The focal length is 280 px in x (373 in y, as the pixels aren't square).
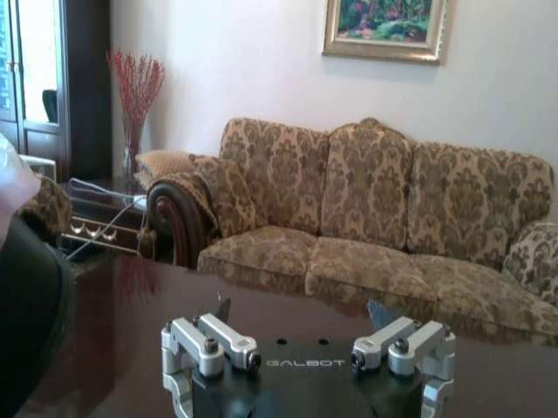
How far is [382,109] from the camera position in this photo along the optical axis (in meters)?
2.072

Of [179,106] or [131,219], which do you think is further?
[179,106]

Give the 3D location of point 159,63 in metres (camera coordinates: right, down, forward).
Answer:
(-1.033, -0.957, 2.382)

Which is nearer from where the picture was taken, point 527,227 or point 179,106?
point 527,227

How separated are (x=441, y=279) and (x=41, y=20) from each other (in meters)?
3.028

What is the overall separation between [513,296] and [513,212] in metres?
0.587

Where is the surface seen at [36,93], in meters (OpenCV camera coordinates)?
(-1.944, -0.714, 2.220)

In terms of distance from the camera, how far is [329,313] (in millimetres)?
853

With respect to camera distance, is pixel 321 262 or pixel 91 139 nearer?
pixel 321 262

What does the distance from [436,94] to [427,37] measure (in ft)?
0.974

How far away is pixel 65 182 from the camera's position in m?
1.970

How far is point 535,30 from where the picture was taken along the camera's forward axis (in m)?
1.838

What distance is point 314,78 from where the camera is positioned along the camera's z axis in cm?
214.7

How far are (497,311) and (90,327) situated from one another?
1.425 meters

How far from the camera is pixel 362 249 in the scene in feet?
5.203

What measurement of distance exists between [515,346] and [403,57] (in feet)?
5.416

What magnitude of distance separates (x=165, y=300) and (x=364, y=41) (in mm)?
1912

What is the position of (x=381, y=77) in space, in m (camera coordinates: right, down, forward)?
(0.718, -0.742, 2.055)

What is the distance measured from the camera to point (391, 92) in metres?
2.051

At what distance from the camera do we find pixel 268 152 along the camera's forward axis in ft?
6.355

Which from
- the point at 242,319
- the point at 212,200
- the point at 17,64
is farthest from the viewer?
the point at 17,64

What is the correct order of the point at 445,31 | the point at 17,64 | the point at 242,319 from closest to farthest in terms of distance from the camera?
the point at 242,319 < the point at 445,31 < the point at 17,64

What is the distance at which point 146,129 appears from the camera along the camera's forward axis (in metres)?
2.464
